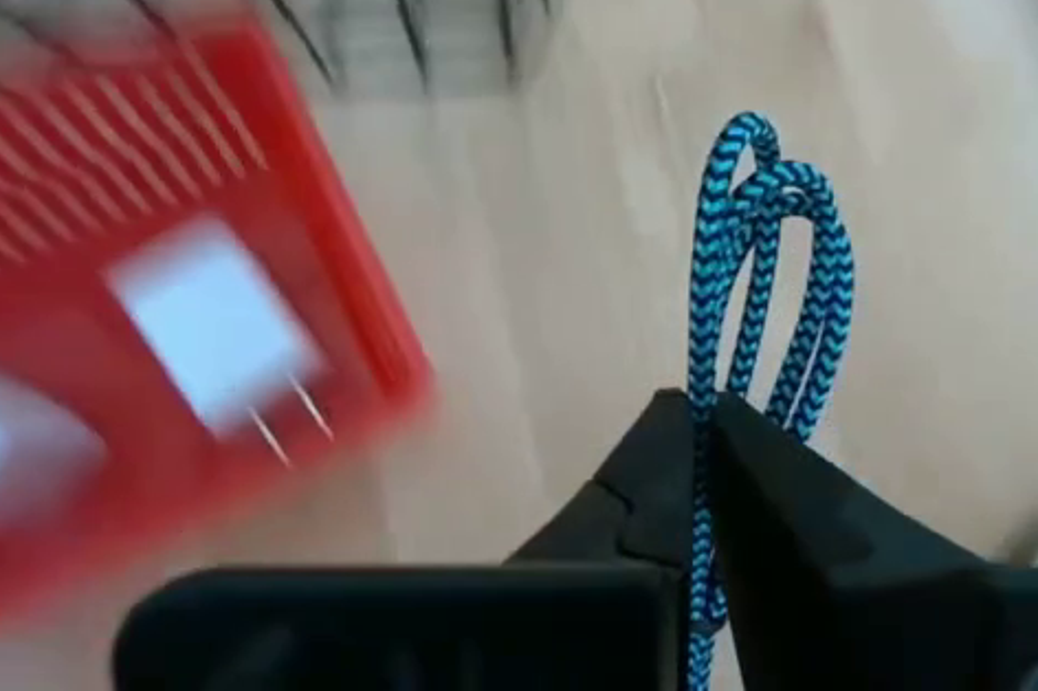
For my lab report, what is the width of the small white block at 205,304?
3.5 cm.

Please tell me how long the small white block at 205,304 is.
5.5 cm.

